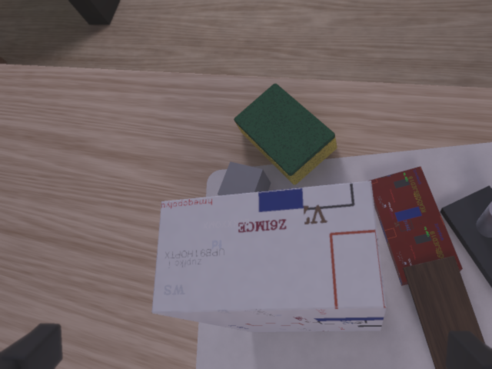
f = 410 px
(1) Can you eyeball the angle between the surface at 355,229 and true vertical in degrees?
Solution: 90
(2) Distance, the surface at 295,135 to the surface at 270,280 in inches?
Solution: 10
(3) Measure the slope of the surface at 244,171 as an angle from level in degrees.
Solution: 0
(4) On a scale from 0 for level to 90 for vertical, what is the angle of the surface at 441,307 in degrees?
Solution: 11
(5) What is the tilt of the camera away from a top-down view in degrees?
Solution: 27
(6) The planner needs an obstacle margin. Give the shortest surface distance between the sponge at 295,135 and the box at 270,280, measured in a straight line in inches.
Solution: 4
